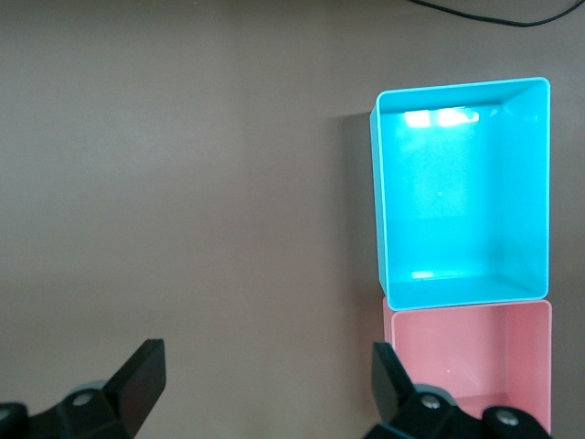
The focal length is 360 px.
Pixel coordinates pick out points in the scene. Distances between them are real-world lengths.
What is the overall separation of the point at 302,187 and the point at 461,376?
448 mm

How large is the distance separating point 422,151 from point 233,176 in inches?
12.75

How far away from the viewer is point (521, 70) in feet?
1.887

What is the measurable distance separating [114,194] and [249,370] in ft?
1.304

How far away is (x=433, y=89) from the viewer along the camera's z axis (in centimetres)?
49.3

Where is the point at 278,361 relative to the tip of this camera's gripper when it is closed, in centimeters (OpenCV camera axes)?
(-1.9, 19.7, 47.9)

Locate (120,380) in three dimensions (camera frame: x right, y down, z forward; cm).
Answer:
(-5.8, 5.3, 11.7)

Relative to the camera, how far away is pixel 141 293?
2.077 ft

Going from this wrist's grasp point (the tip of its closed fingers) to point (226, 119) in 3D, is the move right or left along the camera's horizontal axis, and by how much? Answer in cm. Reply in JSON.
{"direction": "left", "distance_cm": 10.5}

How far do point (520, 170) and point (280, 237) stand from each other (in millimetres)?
402

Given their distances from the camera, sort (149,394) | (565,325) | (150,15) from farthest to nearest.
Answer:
(565,325), (150,15), (149,394)

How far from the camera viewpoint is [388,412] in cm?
12.1

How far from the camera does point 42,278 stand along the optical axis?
63.2cm

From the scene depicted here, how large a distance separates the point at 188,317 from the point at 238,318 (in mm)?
90

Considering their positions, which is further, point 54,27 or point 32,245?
point 32,245

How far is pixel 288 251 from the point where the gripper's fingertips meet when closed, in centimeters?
45.6

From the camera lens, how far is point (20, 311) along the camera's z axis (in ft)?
2.097

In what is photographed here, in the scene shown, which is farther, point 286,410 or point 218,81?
point 286,410

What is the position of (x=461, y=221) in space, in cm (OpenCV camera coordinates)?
(28.7, 0.1, 60.9)

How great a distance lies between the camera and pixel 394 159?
59.9cm

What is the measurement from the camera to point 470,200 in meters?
0.604

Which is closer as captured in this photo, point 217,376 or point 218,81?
point 218,81

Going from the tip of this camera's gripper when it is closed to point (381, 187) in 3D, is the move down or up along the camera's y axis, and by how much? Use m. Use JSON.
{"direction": "up", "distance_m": 0.110}

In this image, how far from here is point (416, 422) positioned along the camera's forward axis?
9.6 cm

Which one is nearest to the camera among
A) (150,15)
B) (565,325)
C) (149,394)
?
(149,394)

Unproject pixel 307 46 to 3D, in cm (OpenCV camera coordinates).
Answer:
(2.1, -28.7, 57.9)

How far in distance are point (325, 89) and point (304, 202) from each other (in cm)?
19.2
